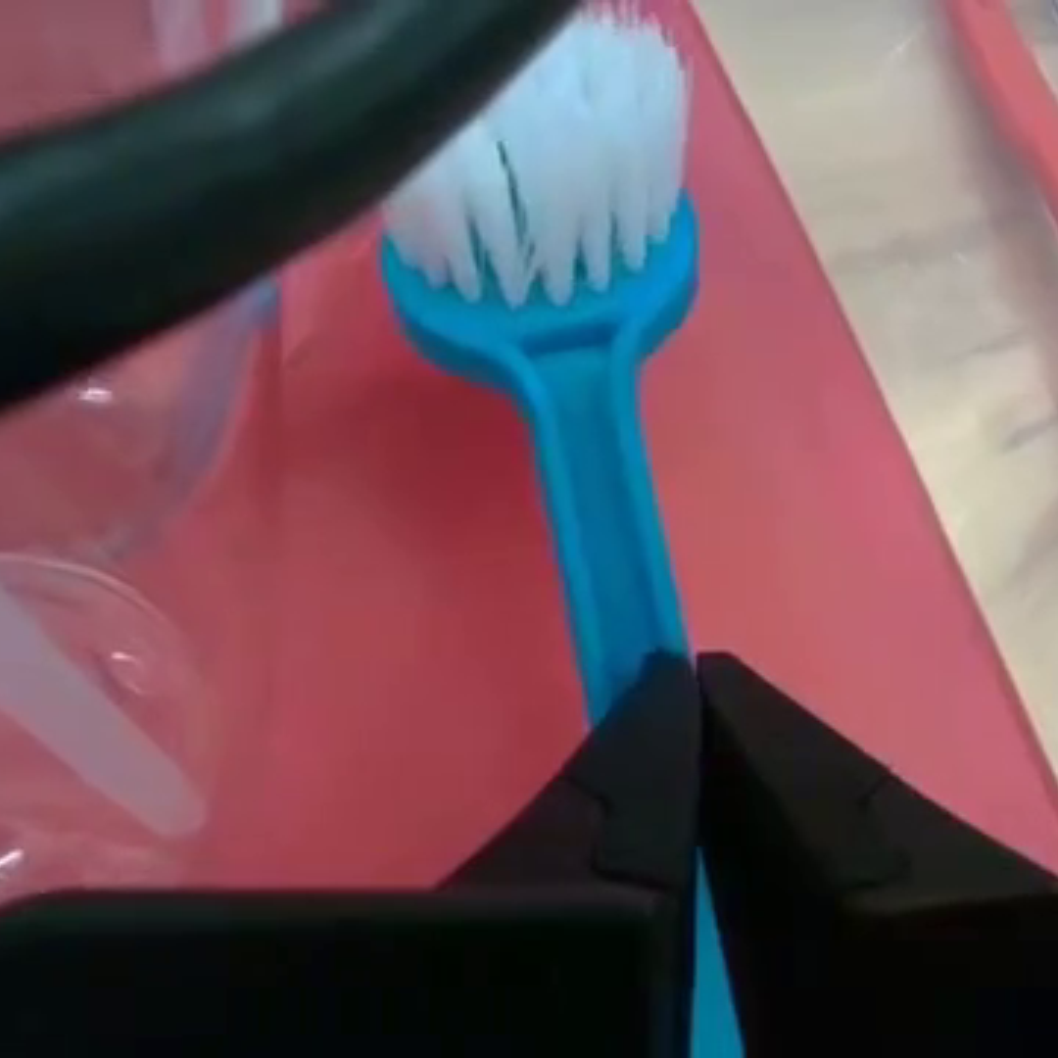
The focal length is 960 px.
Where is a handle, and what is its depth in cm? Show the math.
Position in the image: (583, 383)
Edge pixels: (556, 537), (657, 515)
Size in pixels = √((657 - 556)² + (537 - 515)²) = 103 px
Physical size ≈ 1.1 cm
Depth = focal length × physical size / size in pixels = 960 × 1.1 / 103 = 10.3 cm
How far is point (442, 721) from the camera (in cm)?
15.6
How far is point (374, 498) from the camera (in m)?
0.165
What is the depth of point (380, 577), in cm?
16.2
